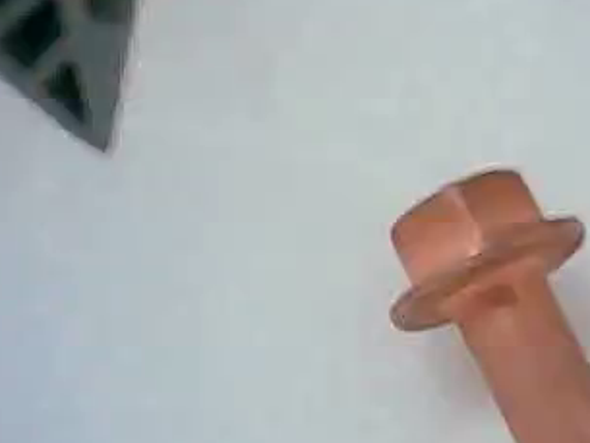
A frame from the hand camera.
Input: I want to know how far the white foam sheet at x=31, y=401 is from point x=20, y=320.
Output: ~21 millimetres
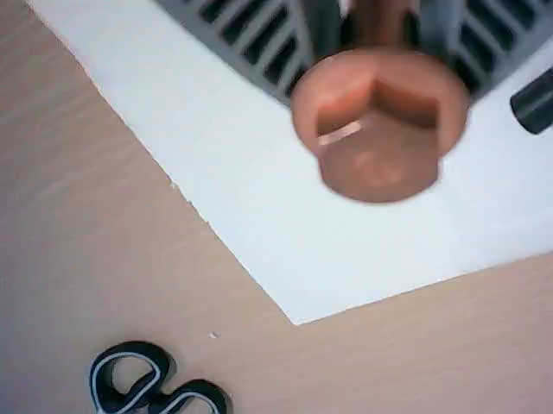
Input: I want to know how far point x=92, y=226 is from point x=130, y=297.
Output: ~45 millimetres
